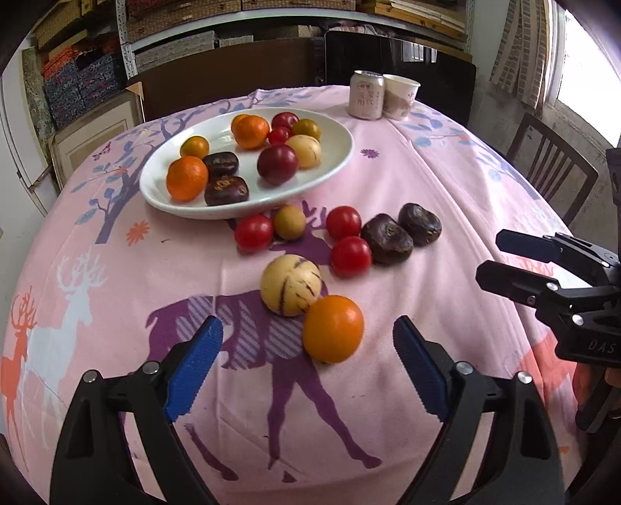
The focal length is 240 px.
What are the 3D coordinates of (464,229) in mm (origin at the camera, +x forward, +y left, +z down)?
(209, -164, -28)

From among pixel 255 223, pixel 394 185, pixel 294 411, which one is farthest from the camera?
pixel 394 185

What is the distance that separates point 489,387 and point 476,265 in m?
0.160

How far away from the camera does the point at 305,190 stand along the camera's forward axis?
7.39 inches

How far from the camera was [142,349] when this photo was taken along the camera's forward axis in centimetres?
13.8

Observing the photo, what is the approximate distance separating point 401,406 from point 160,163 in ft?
1.150

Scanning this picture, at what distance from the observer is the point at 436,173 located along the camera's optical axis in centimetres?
27.1

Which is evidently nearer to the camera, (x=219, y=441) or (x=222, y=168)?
(x=219, y=441)

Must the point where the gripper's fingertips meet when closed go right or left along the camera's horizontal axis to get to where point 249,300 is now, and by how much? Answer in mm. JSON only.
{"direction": "left", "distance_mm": 41}

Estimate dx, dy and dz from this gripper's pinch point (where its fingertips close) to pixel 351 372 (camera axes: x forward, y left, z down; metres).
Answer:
(0.005, -0.028, 0.038)

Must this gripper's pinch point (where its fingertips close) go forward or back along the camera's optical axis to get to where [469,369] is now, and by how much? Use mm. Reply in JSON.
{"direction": "back", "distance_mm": 66}

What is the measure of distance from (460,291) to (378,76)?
37.0 cm

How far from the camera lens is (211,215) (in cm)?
17.8

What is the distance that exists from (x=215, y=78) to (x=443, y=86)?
47.11 inches

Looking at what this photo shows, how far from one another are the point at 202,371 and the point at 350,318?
0.082m

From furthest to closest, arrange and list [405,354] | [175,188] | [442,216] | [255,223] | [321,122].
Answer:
[321,122] > [442,216] > [175,188] > [255,223] > [405,354]

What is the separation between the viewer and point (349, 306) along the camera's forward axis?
13.3 cm

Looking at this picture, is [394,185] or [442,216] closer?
[442,216]

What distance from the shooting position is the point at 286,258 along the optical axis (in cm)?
15.0

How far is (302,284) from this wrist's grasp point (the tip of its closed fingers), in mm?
22

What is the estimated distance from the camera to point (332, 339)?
0.124 metres

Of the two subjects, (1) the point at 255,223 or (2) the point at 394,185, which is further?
(2) the point at 394,185

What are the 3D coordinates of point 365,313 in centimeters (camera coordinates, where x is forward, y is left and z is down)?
(16.0, -4.1, 4.0)

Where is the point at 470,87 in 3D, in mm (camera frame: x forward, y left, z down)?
(926, -1008, -1032)

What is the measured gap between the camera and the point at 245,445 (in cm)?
10.6

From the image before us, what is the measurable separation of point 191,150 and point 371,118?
0.314 m

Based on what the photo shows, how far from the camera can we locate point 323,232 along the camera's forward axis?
20.5 centimetres
